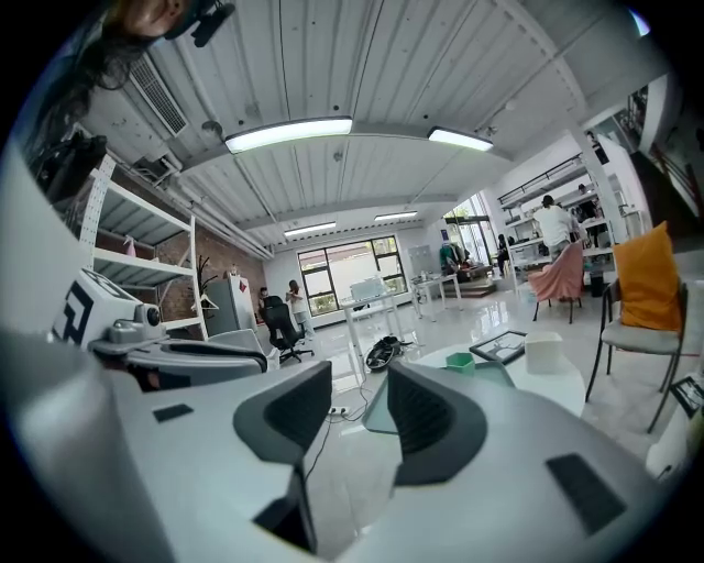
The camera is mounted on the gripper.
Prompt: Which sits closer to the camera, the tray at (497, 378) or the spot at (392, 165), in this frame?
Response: The tray at (497, 378) sits closer.

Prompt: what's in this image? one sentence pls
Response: A fisheye view from a gripper of a bright, white-ceilinged workspace with shelves, desks, chairs, a round white table and a few people in the background.

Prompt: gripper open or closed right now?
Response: The gripper is open, with a gap between its two jaws.

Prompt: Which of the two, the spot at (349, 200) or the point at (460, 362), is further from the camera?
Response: The spot at (349, 200), I'd say.

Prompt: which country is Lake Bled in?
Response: Slovenia

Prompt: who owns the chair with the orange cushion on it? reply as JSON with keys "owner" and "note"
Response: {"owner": null, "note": "can't tell who owns it from a photo"}

